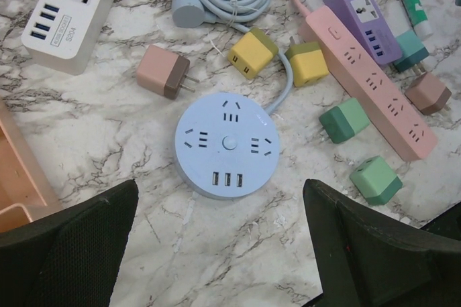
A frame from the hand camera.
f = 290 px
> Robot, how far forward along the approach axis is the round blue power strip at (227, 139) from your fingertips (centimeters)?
Approx. 11.2 centimeters.
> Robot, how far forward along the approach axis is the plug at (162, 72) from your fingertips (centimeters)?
Approx. 16.4 centimeters.
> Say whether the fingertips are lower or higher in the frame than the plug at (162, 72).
Lower.
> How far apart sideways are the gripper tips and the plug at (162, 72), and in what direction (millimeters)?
Left by 64 millimeters.
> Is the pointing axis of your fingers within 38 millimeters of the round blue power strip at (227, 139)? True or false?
False.
